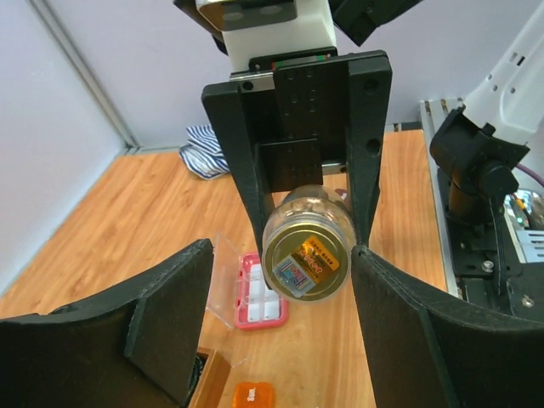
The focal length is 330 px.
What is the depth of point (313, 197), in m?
0.173
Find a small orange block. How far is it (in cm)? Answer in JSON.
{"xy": [250, 394], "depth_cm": 33.8}
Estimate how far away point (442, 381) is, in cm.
6.1
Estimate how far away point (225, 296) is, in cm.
41.0
